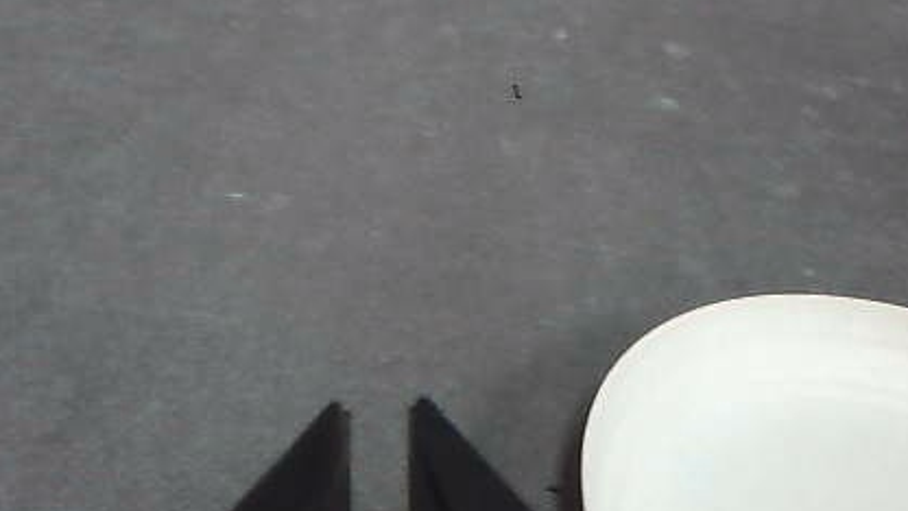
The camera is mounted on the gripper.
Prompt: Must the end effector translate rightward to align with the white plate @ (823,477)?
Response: yes

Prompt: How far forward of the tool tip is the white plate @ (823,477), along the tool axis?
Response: 13.9 centimetres

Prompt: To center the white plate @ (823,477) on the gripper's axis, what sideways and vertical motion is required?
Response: right 12.8 centimetres; down 10.9 centimetres

